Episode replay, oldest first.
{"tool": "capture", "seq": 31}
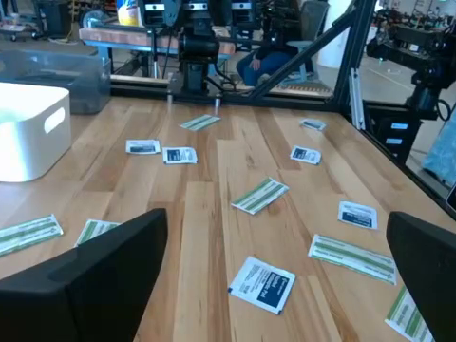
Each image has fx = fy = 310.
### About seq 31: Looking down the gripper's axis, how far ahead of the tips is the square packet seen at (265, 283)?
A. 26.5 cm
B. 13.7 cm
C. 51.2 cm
B

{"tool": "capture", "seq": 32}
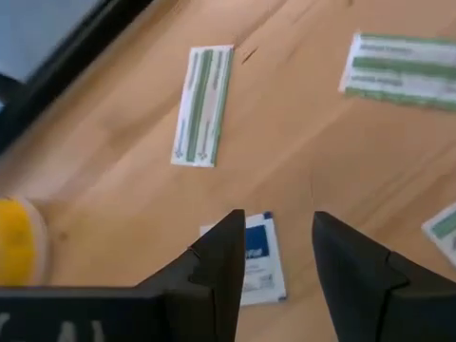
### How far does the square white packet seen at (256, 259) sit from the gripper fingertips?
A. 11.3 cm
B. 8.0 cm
B

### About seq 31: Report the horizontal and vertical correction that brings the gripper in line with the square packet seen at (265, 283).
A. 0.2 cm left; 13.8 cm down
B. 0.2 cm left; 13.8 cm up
A

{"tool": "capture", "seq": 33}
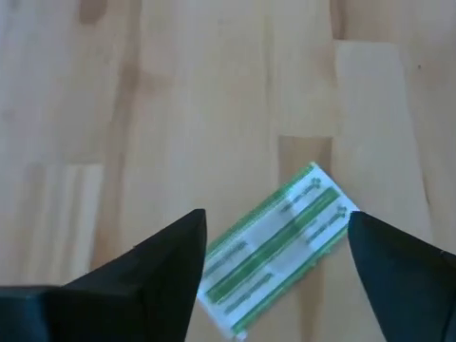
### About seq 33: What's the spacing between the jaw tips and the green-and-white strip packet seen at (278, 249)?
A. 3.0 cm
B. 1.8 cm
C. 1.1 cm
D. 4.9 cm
D

